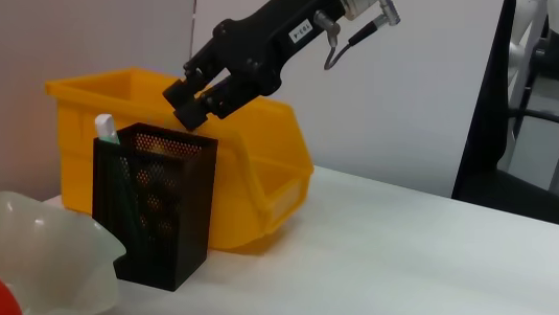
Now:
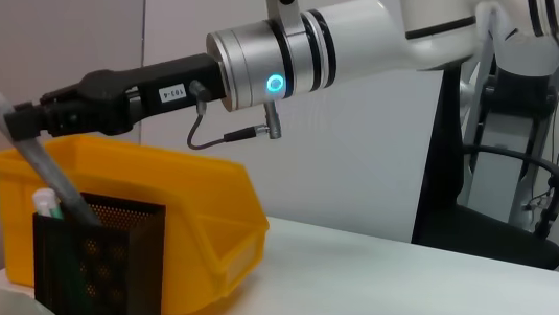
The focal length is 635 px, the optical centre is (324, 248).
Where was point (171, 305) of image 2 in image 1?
[218, 238]
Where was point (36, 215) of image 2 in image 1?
[96, 139]
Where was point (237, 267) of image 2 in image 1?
[282, 206]
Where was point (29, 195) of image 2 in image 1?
[90, 121]
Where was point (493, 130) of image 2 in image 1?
[541, 95]
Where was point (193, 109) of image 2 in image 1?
hidden
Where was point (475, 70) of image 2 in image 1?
[527, 32]
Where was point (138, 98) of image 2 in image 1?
moved
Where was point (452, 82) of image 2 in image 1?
[502, 41]
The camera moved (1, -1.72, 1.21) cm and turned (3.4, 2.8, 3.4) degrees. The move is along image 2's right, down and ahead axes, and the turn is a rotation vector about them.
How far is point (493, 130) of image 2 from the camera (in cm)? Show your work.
In image 1: (541, 95)
Lens distortion: small
Without the rotation = (541, 95) rotated by (-3.4, -2.8, -3.4) degrees = (496, 125)
Shift in y = 125 - 130 = -5 px, too small to triangulate
Depth ~ 245.2 cm
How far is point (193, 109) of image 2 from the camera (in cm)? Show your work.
In image 1: hidden, so can't triangulate
Depth ~ 87.8 cm
